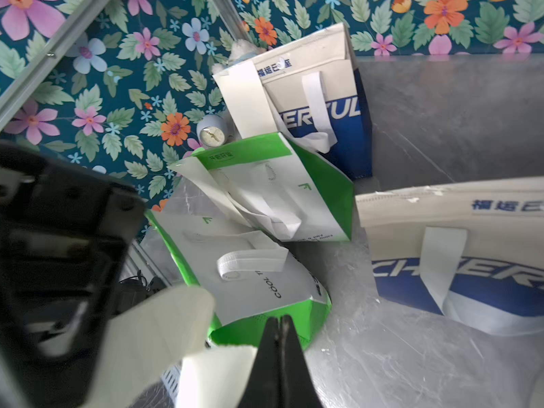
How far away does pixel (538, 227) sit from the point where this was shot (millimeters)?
Its depth is about 136 millimeters.

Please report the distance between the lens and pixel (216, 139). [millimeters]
660 millimeters.

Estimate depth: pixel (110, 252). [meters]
0.126 meters, roughly.

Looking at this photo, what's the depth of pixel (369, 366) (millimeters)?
The depth is 341 millimeters.

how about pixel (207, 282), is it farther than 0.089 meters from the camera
yes

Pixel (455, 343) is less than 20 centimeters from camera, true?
no

